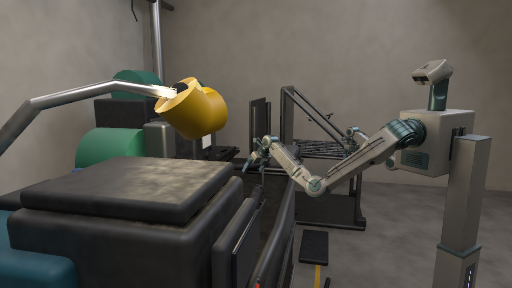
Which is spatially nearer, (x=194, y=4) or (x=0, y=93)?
(x=0, y=93)

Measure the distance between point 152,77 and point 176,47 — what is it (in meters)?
2.195

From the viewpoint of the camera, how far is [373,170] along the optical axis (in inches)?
198.20

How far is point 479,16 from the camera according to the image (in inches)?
169.08

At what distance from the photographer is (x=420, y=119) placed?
1.309m

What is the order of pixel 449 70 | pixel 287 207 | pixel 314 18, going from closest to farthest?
pixel 449 70 → pixel 287 207 → pixel 314 18

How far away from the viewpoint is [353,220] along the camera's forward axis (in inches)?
139.29

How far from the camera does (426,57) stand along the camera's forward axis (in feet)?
14.899

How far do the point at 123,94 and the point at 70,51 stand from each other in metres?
0.944

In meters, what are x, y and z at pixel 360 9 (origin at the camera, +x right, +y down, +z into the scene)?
(1.568, -2.018, 4.614)

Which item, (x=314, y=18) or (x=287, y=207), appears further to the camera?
(x=314, y=18)

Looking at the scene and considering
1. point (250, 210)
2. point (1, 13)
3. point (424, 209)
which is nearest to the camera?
point (250, 210)

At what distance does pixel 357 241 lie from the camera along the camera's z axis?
3.193 metres

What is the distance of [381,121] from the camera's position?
191.25 inches

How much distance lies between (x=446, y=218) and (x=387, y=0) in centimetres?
414.3

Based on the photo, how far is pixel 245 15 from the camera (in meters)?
5.010

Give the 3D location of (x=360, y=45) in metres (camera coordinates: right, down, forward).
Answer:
(1.601, -1.509, 4.711)

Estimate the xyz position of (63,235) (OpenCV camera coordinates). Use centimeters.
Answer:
(-50.1, 23.8, 79.9)

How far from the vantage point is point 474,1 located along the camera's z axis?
4.274m

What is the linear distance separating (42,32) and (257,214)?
11.152 ft

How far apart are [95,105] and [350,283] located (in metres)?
2.972

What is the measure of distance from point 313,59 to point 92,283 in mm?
4641

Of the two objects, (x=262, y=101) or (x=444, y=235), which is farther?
(x=262, y=101)
